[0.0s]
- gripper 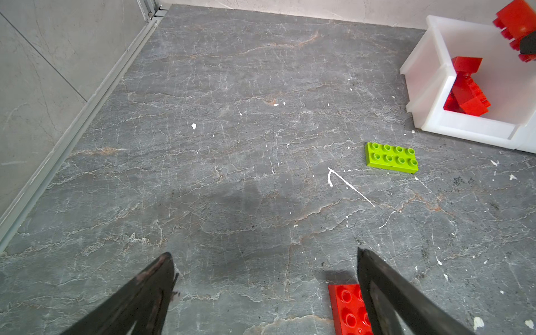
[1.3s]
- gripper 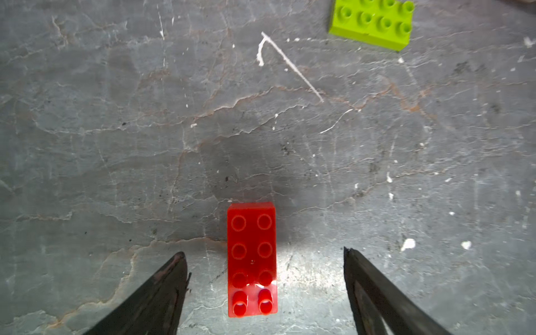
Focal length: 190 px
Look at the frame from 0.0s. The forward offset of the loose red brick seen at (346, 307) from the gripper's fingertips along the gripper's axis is 3.1 centimetres.
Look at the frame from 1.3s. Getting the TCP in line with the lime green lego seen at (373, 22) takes 8.5 centimetres to the right and 11.2 centimetres up.
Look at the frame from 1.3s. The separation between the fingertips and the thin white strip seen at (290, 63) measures 13.5 centimetres.
